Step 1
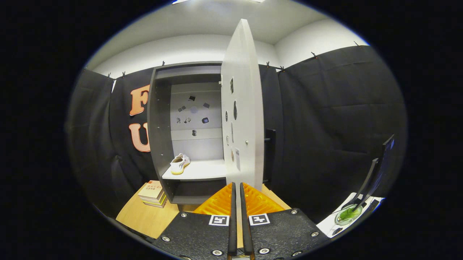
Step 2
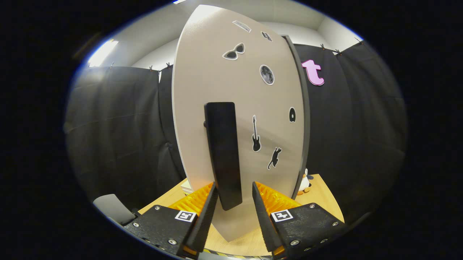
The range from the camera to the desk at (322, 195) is 52.6 cm.
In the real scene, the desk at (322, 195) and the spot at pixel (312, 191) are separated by 9.7 cm, point to point.
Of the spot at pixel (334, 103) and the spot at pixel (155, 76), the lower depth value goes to the spot at pixel (334, 103).
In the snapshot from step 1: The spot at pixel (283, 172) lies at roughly 132.0 cm from the camera.
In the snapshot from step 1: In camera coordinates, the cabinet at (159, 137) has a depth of 57.3 cm.
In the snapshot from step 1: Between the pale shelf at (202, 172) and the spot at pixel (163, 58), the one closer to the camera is the pale shelf at (202, 172).
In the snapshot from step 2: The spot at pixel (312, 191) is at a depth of 61.6 cm.
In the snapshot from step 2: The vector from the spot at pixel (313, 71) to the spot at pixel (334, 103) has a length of 39.0 cm.
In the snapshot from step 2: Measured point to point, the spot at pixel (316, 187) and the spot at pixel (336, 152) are 48.0 cm apart.
